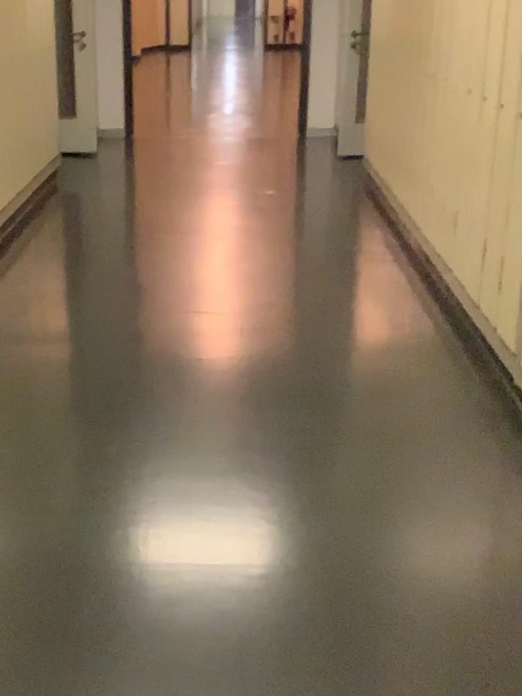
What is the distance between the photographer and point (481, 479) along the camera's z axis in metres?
3.44

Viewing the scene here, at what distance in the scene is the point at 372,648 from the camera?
2556 mm

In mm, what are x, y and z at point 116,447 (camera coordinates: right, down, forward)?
(-463, 319, 3662)

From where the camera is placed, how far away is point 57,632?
2576 millimetres

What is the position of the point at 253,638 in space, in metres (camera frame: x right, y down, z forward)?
(-0.02, 0.66, 2.59)

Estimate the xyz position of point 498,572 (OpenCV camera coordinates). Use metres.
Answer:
(0.59, 0.56, 2.91)

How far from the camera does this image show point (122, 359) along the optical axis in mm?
4514

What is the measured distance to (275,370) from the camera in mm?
4408

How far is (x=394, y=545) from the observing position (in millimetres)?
3037

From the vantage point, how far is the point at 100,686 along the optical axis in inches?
93.3

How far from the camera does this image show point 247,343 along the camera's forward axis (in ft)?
15.5

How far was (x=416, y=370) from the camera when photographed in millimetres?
4449
